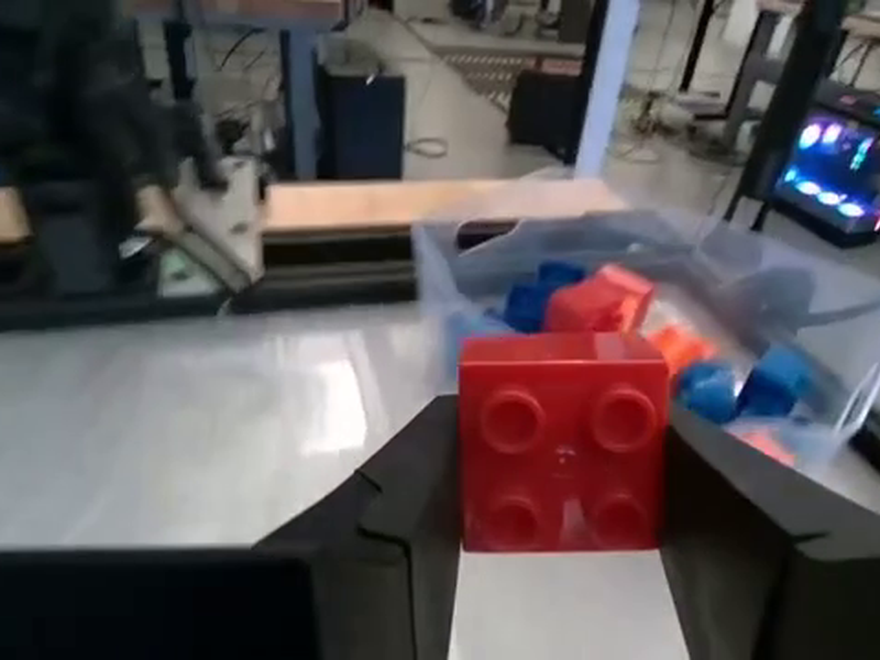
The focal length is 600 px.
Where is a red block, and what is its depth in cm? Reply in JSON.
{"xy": [561, 442], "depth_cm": 8.7}
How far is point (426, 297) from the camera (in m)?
0.29
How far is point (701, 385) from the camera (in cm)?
26.5
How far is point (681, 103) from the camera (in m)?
3.46
